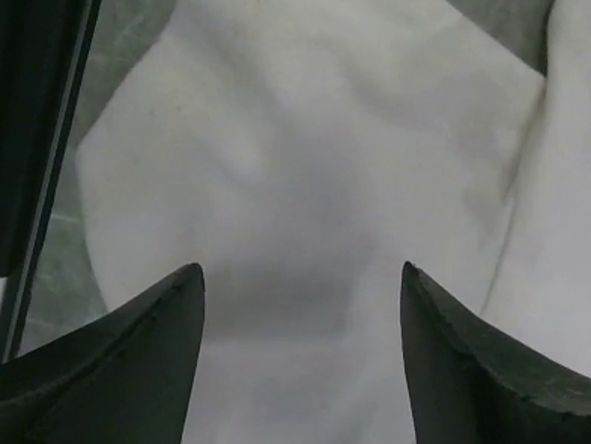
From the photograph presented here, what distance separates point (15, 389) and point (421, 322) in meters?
0.070

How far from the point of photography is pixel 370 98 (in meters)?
0.164

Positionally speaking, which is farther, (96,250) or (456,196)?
(96,250)

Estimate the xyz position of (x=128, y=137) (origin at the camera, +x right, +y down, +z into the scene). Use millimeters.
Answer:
(-49, -25, 177)

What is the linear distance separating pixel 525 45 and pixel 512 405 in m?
0.119

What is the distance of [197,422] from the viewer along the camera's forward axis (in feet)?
0.765

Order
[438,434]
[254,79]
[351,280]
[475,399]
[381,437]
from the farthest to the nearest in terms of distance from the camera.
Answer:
[381,437] > [351,280] > [254,79] > [438,434] > [475,399]

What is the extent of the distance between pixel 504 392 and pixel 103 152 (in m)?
0.144

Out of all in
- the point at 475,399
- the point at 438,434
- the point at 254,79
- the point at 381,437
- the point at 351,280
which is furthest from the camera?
the point at 381,437

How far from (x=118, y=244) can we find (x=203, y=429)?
86mm

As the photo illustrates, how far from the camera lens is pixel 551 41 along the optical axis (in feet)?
0.498

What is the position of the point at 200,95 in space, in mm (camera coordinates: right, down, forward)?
(-27, -36, 168)

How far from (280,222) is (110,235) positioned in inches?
2.21

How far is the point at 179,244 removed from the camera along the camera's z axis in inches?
7.64

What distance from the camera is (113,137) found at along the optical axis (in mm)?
177

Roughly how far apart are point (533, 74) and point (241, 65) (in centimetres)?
8.0

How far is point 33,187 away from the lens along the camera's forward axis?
0.188m

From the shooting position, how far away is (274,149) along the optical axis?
0.175 meters

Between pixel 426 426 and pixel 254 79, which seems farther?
pixel 254 79

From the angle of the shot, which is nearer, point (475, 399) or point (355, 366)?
point (475, 399)

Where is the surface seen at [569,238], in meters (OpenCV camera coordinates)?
(0.085, 0.005, 0.179)

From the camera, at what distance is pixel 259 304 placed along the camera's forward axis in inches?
8.00

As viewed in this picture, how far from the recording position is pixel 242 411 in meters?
0.229
